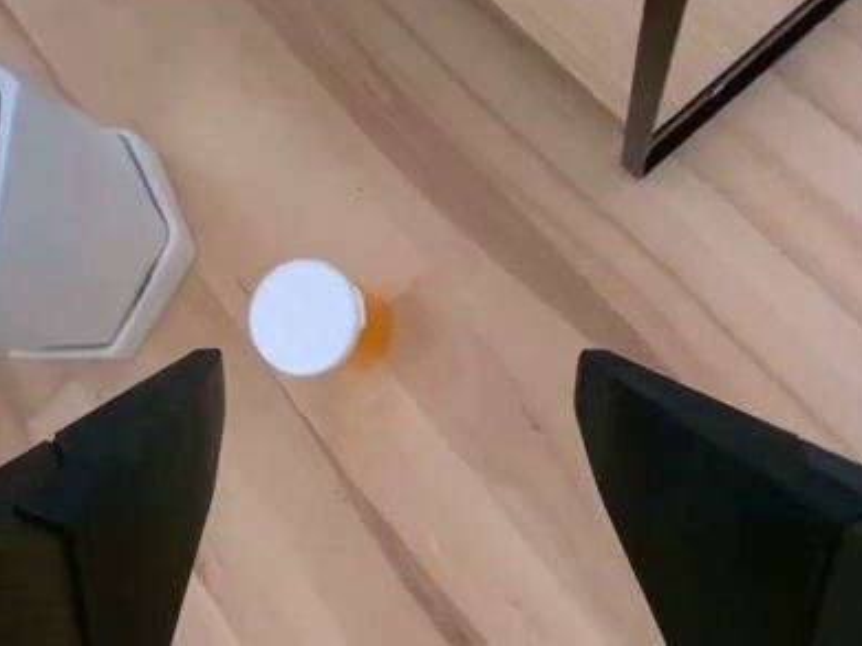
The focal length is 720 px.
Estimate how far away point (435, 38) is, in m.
0.350
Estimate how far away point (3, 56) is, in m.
0.443
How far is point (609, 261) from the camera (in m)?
0.309
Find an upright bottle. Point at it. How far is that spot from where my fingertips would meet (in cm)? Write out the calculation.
Where the fingertips would meet: at (407, 376), depth ≈ 10.9 cm
Upright bottle: at (309, 320), depth ≈ 27.7 cm
Forward = object depth − fingertip depth = 27.7 − 10.9 = 16.8 cm
Right of the fingertips ≈ -2.2 cm
Down from the fingertips ≈ 0.7 cm
Distance = √(forward² + right² + down²) = √(16.8² + (-2.2)² + 0.7²) = 17.0 cm
